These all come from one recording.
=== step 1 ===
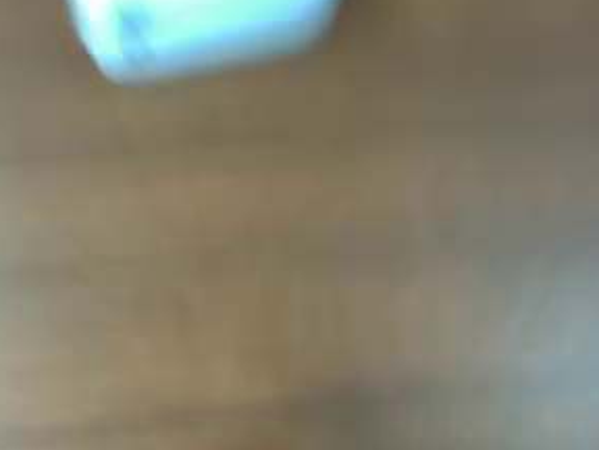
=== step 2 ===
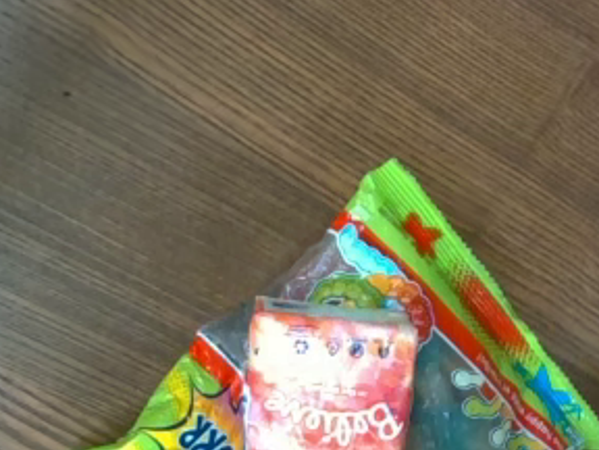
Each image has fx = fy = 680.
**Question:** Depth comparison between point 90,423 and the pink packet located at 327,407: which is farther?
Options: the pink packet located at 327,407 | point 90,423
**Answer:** point 90,423

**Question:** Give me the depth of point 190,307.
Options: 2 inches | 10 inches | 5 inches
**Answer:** 10 inches

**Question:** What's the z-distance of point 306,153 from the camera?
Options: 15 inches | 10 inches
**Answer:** 10 inches

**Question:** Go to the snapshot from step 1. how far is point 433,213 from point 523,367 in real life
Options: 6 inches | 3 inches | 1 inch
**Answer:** 3 inches

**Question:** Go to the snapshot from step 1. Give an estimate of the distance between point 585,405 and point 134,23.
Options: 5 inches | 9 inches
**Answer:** 9 inches

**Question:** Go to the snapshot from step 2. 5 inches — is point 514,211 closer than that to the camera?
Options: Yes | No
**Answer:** No

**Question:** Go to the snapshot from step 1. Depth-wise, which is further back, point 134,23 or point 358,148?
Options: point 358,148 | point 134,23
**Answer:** point 358,148

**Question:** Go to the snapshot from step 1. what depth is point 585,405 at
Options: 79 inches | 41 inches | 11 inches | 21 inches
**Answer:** 11 inches

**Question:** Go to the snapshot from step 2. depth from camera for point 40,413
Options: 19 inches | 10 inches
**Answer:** 10 inches

